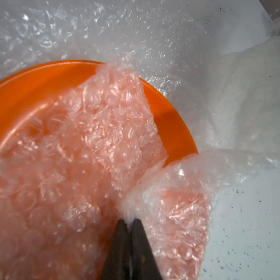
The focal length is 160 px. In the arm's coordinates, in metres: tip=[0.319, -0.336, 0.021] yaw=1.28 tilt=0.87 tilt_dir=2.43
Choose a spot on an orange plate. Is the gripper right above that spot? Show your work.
Orange plate: pixel (7, 101)
Where the gripper would land: (120, 222)
Offset right in the image ≈ -0.075 m
Offset up in the image ≈ 0.066 m
Image right, in the arm's axes = (cos(yaw), sin(yaw)) = (cos(1.28), sin(1.28)) = (0.287, 0.958)
Image up, in the arm's axes = (-sin(yaw), cos(yaw)) = (-0.958, 0.287)
Move = offset right × image right + offset up × image up = -0.075 × (0.287, 0.958) + 0.066 × (-0.958, 0.287) = (-0.085, -0.053) m
Target = tip + move = (0.319, -0.336) + (-0.085, -0.053) = (0.234, -0.389) m
Length of the move = √((-0.085)² + (-0.053)²) = 0.100 m
Lined up (within 0.02 m)? 0.100 ≥ 0.02, so no
